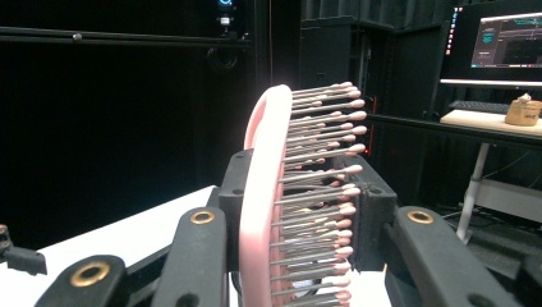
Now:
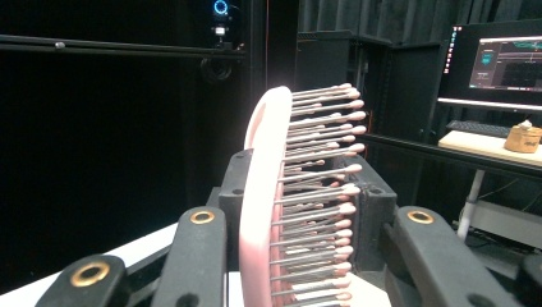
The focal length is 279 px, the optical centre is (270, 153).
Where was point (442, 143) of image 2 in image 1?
[445, 120]
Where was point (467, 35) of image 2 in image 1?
[468, 15]
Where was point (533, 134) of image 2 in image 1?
[533, 107]
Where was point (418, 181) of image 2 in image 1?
[423, 162]
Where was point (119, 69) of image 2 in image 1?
[131, 60]
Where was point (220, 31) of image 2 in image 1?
[225, 21]
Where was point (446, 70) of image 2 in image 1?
[448, 52]
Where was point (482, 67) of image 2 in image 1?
[483, 46]
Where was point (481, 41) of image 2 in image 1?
[482, 20]
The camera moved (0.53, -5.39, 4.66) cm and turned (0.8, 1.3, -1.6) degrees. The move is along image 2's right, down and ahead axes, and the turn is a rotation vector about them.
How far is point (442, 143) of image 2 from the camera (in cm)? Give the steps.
Match in image 1: (445, 120)
Lens distortion: small
With the camera's turn undone = (445, 120) rotated by (-0.8, -1.3, 1.6) degrees = (437, 129)
Disparity in y = 129 - 143 = -14 px
Pixels from centre = 129 - 153 = -24 px
Depth = (focal length * move down - pixels from centre * move ahead) / disparity = (279 * (-5.39) - (-24) * 4.66) / (-14) = (-1503.81 - (-111.84)) / (-14) = -1391.97 / (-14) = 99.4 cm
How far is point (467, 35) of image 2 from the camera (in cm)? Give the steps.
Match in image 1: (468, 15)
Lens distortion: small
With the camera's turn undone = (468, 15) rotated by (-0.8, -1.3, 1.6) degrees = (461, 27)
Disparity in y = 27 - 35 = -8 px, too small to triangulate
Estimated depth ~ 121.2 cm
